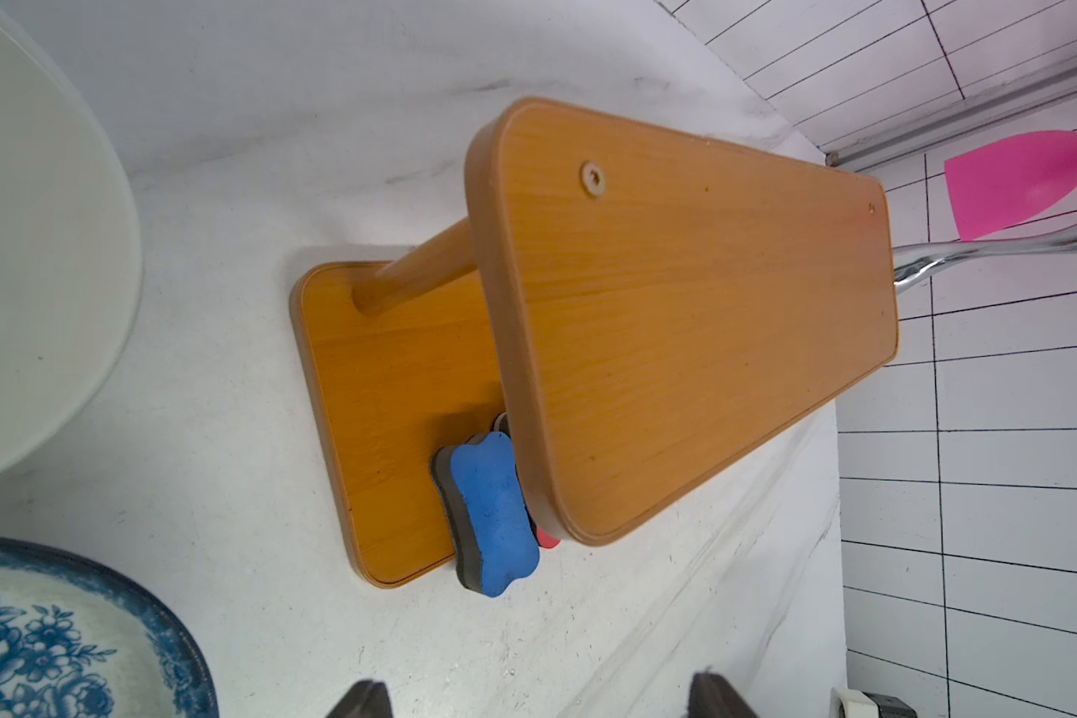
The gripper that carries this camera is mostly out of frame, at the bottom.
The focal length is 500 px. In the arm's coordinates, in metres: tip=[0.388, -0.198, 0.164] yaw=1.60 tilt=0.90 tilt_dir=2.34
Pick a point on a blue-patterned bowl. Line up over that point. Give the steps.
Blue-patterned bowl: at (9, 702)
Spot straight below the gripper: (280, 572)
Gap right in the image ≈ -0.076 m
Gap up in the image ≈ -0.022 m
Image right, in the arm's axes = (cos(yaw), sin(yaw)) = (cos(1.60), sin(1.60)) = (-0.029, 1.000)
Image up, in the arm's axes = (-sin(yaw), cos(yaw)) = (-1.000, -0.029)
Move = gap right · image right + gap up · image up = -0.076 · (-0.029, 1.000) + (-0.022) · (-1.000, -0.029) = (0.024, -0.075) m
New position = tip + move = (0.388, -0.198) + (0.024, -0.075) = (0.412, -0.273) m
Length of the move = √(0.024² + (-0.075)²) = 0.079 m
Already lined up (within 0.02 m)? 0.079 ≥ 0.02, so no
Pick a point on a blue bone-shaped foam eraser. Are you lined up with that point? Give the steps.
Blue bone-shaped foam eraser: at (474, 470)
Spot straight below the gripper: (280, 572)
Gap right in the image ≈ 0.073 m
Gap up in the image ≈ 0.038 m
Image right, in the arm's axes = (cos(yaw), sin(yaw)) = (cos(1.60), sin(1.60)) = (-0.029, 1.000)
Image up, in the arm's axes = (-sin(yaw), cos(yaw)) = (-1.000, -0.029)
Move = gap right · image right + gap up · image up = 0.073 · (-0.029, 1.000) + 0.038 · (-1.000, -0.029) = (-0.040, 0.072) m
New position = tip + move = (0.388, -0.198) + (-0.040, 0.072) = (0.348, -0.126) m
Length of the move = √((-0.040)² + 0.072²) = 0.082 m
Lined up (within 0.02 m)? 0.082 ≥ 0.02, so no
